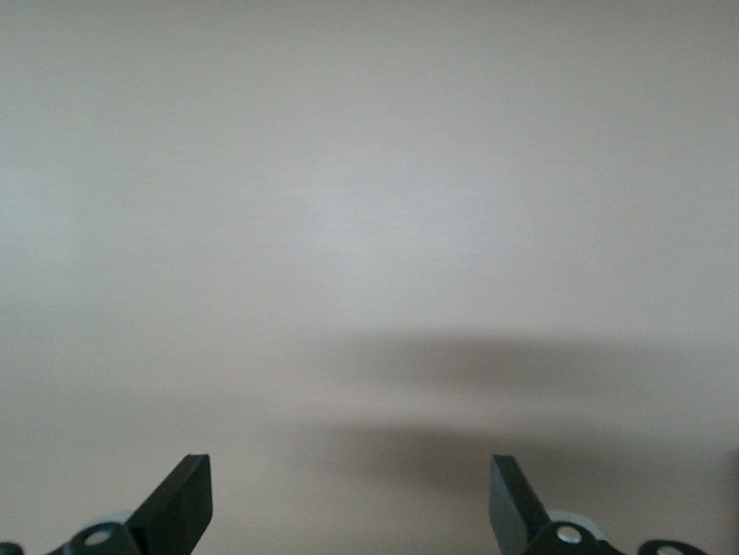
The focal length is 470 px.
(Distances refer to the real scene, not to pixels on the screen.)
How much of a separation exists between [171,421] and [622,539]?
0.990 ft

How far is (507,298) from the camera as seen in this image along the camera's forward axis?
0.290 meters

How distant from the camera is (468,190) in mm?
293

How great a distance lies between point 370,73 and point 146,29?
0.523 ft

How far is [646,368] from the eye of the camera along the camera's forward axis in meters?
0.276

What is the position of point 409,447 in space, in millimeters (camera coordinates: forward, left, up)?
(300, -25, -109)

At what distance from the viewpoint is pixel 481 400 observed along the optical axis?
29.2 cm

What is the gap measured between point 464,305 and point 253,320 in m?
0.139

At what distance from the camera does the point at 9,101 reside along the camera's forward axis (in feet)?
1.134

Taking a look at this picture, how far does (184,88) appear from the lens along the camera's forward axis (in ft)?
1.061

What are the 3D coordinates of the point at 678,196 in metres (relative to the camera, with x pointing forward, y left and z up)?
(0.273, -0.182, 0.047)

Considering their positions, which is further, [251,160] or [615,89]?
[251,160]

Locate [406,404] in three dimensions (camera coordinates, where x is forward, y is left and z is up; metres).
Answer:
(0.300, -0.024, -0.081)

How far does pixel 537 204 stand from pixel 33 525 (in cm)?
41.8

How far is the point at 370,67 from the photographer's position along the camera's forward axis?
30.2 centimetres

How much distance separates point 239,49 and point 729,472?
1.321 feet

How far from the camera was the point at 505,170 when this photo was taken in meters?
0.289

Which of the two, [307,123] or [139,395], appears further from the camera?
[139,395]

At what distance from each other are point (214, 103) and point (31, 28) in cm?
14.9

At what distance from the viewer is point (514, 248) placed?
0.289m

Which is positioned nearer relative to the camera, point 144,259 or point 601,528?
point 601,528
